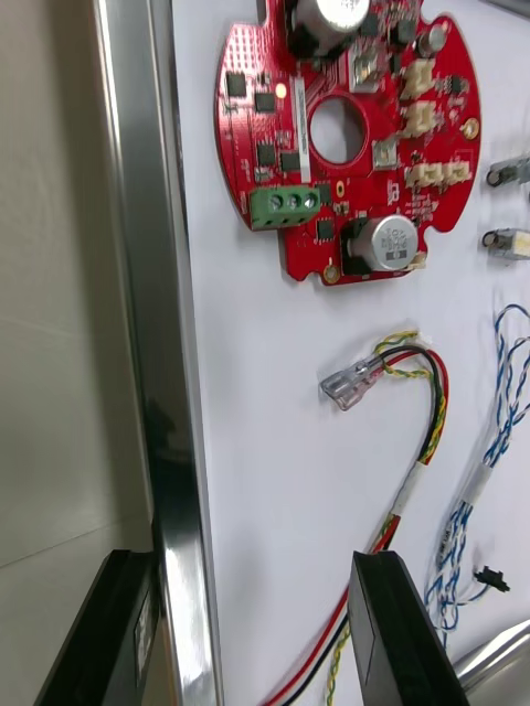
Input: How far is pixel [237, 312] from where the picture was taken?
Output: Maybe 5.2 inches.
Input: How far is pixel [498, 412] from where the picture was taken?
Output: Maybe 7.9 inches.
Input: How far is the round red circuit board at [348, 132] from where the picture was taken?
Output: Maybe 5.4 inches.
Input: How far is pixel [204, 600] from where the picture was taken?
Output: Maybe 4.2 inches.
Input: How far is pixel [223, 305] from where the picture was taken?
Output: Maybe 5.1 inches.
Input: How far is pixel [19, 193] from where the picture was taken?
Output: Maybe 3.9 inches.
